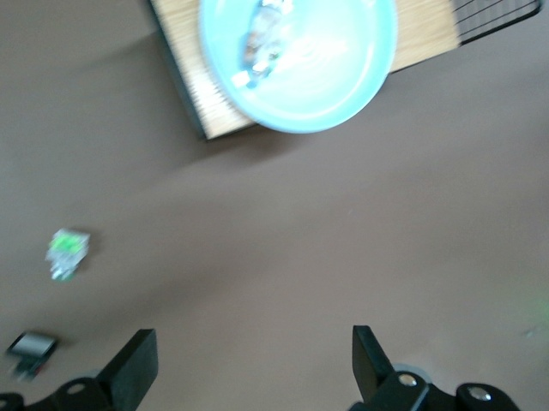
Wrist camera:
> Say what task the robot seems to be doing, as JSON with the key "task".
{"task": "picking up small wrapped items and putting them on the blue plate"}
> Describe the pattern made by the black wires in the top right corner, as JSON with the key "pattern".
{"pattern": "parallel lines"}
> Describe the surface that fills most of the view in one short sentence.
It is a smooth, plain grey-brown surface.
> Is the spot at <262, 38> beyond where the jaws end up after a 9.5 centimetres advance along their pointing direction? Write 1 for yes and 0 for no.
1
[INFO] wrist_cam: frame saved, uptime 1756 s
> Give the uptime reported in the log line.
1756 s
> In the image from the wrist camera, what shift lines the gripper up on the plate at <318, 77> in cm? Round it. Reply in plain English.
Pointing the fingers straight at the plate at <318, 77> calls for a shift of 5 centimetres to the right and 18 centimetres up.
